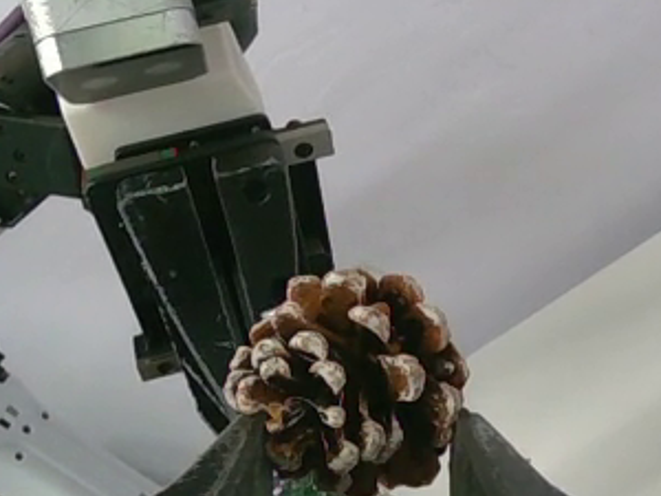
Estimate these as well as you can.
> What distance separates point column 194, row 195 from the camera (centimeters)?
27.3 cm
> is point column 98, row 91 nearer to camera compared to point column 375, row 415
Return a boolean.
false
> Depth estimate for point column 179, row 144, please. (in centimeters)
27.5 cm
